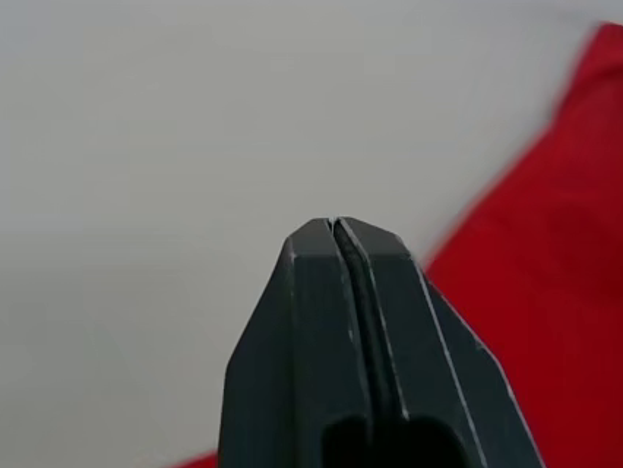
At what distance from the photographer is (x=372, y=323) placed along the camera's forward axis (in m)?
0.068

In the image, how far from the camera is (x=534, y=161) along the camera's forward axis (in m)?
0.243

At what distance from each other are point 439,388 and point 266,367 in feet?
0.060

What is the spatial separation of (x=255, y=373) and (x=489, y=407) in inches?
0.98

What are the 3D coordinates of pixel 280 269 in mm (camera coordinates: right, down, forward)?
(-4, 5, 76)

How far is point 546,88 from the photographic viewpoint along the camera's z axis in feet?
0.940

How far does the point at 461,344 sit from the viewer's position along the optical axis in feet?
0.222

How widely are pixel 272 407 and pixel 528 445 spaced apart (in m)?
0.026

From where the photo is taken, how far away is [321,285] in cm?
7.1

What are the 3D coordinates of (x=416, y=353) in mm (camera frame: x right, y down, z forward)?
(11, 13, 64)

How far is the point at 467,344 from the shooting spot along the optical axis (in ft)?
0.223

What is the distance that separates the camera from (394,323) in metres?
0.067

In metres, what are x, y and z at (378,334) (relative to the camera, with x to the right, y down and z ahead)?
(0.007, 0.011, 0.067)

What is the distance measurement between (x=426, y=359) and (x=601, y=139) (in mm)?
237

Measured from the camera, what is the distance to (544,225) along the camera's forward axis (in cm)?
21.3

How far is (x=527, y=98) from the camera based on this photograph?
0.910ft
